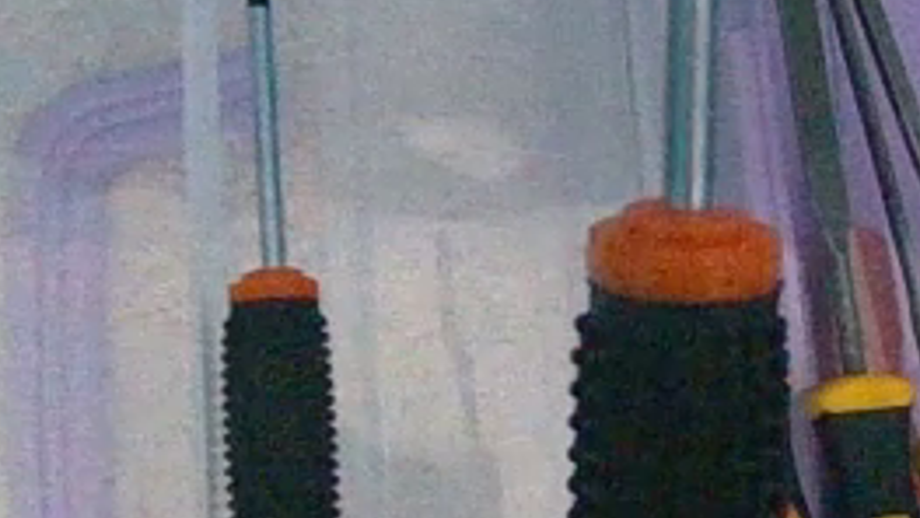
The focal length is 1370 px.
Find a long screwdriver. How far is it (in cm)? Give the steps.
Location: (281, 432)
Endpoints: (224, 335), (325, 331)
Size in pixels = sqrt((325 - 224)^2 + (335 - 331)^2) = 101 px
Actual size: about 1.2 cm
Depth = focal length * actual size / size in pixels = 1370 * 1.2 / 101 = 16.3 cm
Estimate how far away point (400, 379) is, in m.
0.28
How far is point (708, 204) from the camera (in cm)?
8.3
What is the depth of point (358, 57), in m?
0.30
